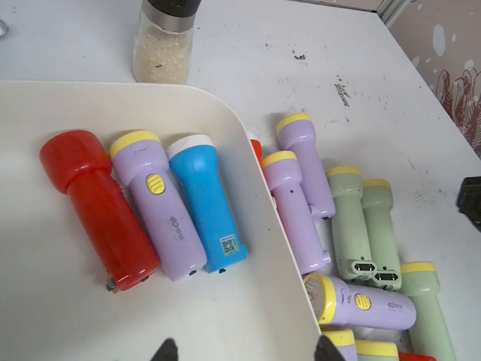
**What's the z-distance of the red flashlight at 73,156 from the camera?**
From the lens, the red flashlight at 73,156 is about 20.7 cm away.

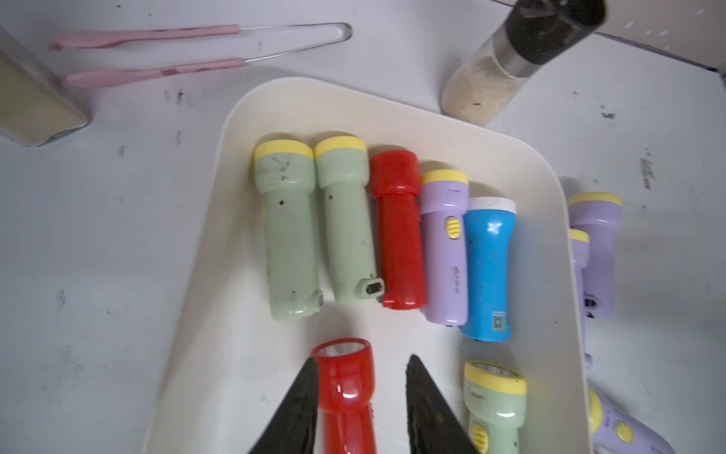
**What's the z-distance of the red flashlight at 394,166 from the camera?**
From the lens, the red flashlight at 394,166 is about 20.9 cm away.

